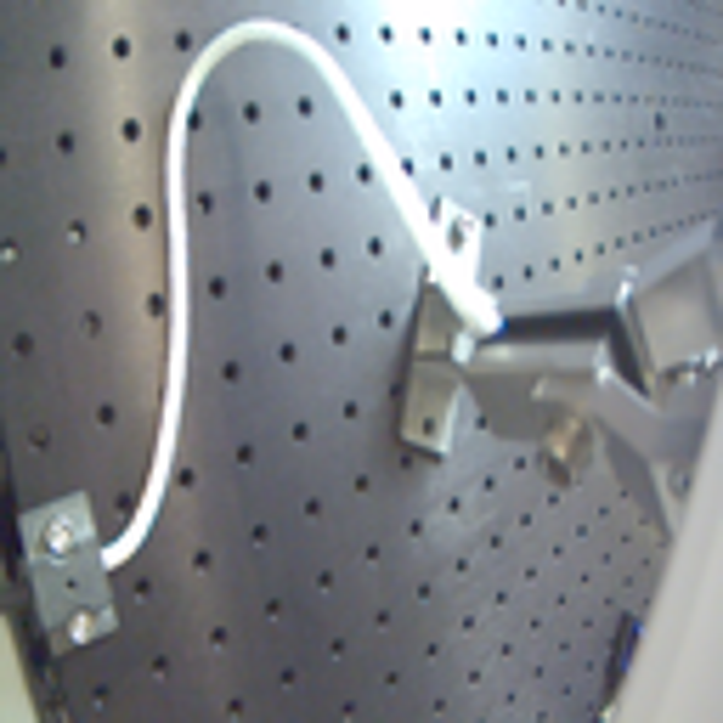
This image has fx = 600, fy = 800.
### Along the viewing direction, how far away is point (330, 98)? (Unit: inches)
9.7

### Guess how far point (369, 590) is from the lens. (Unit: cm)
25.8

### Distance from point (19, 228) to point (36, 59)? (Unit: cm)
4.7

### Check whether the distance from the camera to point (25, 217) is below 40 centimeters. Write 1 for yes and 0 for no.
1

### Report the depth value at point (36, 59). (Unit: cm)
17.9

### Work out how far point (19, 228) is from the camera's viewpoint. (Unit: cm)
17.7

